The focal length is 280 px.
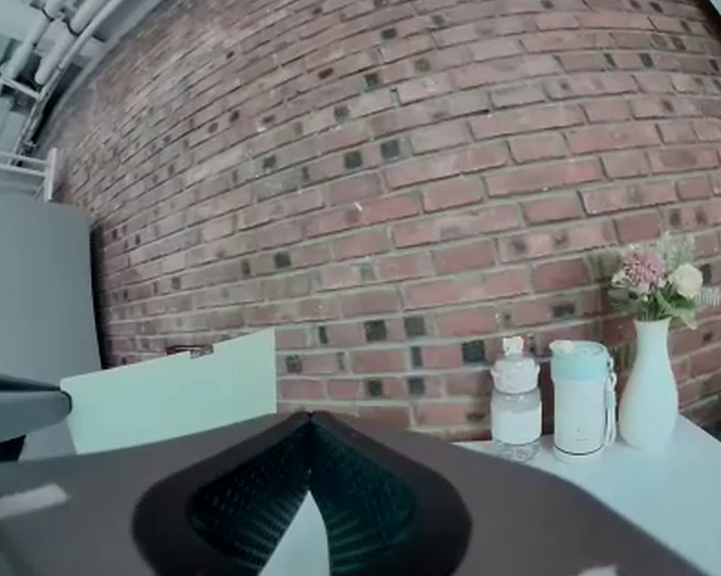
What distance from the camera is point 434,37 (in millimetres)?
472

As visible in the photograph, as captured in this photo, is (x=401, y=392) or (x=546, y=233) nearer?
(x=546, y=233)

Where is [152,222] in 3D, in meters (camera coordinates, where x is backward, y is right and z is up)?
(-0.693, -0.635, 0.204)

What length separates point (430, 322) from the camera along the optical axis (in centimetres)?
51.6

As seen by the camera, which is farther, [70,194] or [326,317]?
[70,194]

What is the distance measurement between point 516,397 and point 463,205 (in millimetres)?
331

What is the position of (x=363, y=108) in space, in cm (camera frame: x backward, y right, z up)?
(-52.2, 1.6, 37.6)

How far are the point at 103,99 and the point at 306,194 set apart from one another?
1.293m

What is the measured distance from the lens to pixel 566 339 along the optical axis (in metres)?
0.455

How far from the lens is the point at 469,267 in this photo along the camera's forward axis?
1.623ft

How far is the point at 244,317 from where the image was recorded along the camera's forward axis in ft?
2.022

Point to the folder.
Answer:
(171, 384)

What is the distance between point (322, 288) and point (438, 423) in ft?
1.164

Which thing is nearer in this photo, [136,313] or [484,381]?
[484,381]

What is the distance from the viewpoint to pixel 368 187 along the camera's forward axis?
0.531 m

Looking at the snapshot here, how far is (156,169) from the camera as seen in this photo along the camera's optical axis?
684 mm

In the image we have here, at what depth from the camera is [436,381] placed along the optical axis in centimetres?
51.7

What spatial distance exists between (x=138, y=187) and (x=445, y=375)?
1.048 metres
